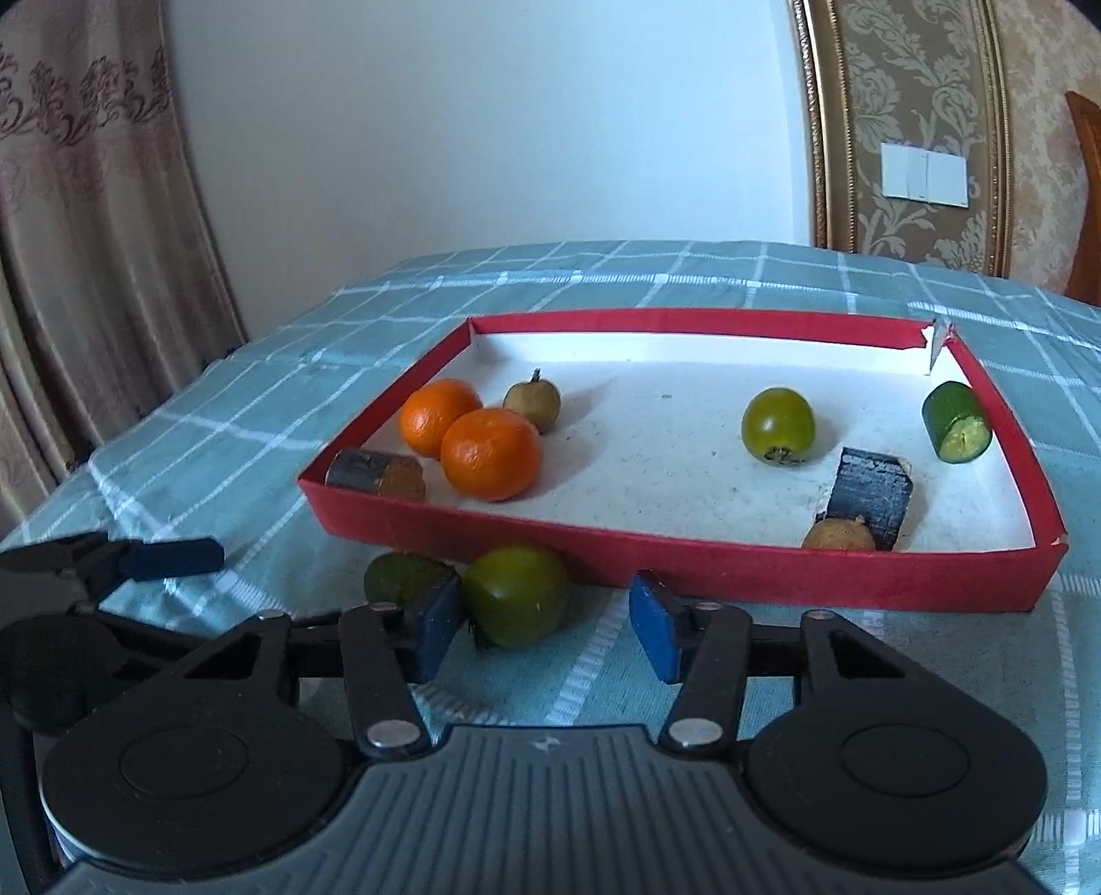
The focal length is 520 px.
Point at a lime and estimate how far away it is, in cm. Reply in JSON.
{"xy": [517, 588], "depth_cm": 15.2}
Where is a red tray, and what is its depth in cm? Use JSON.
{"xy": [934, 579], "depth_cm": 12.7}
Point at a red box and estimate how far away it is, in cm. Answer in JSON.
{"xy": [697, 566], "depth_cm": 15.6}
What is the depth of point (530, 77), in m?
0.69
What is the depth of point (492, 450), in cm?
21.3
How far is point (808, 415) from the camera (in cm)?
20.0
